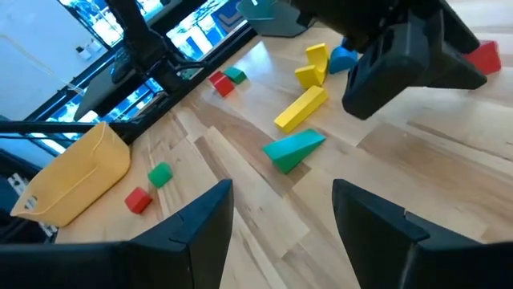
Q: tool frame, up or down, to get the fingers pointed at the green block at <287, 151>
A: Shift down.
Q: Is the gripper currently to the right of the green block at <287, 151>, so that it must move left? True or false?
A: False
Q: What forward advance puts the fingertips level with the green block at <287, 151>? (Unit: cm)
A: 16cm ahead.
